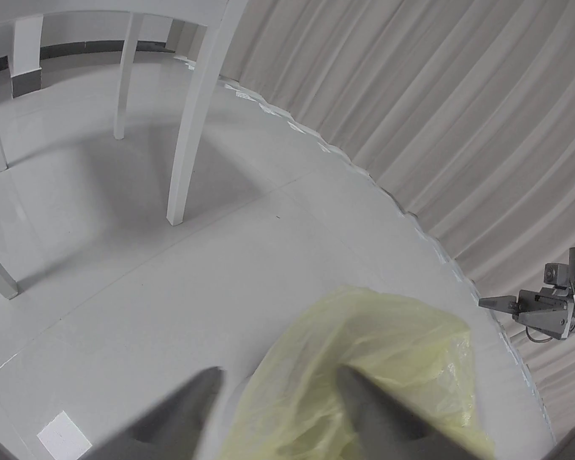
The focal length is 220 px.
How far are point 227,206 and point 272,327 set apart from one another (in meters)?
0.310

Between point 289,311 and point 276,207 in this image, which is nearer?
point 289,311

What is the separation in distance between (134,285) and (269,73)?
1.427 metres

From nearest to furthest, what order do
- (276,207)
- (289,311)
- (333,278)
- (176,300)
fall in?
(176,300) → (289,311) → (333,278) → (276,207)

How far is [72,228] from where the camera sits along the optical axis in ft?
0.981

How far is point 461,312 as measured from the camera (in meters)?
0.839

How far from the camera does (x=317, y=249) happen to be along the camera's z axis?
59.1 centimetres

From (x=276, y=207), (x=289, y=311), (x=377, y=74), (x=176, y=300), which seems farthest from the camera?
(x=377, y=74)

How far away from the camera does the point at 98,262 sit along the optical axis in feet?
0.959

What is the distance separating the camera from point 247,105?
1171 mm

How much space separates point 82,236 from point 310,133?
1.242 metres

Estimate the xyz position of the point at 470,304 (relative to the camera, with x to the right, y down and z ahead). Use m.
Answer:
(1.006, 0.372, 0.953)

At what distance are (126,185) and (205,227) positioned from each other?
0.704ft

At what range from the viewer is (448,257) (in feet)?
3.692

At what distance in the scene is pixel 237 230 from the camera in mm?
497

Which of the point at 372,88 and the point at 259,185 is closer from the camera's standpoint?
the point at 259,185

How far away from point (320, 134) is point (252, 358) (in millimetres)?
1254

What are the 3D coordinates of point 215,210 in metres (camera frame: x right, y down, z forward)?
(-0.170, -0.047, 0.505)

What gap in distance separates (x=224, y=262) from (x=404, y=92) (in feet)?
3.742

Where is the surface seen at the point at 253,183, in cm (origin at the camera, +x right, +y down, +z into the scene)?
(-10.1, -13.9, 65.3)

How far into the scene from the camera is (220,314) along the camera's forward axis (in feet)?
1.140

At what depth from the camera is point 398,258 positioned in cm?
80.4

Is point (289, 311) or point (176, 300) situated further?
point (289, 311)
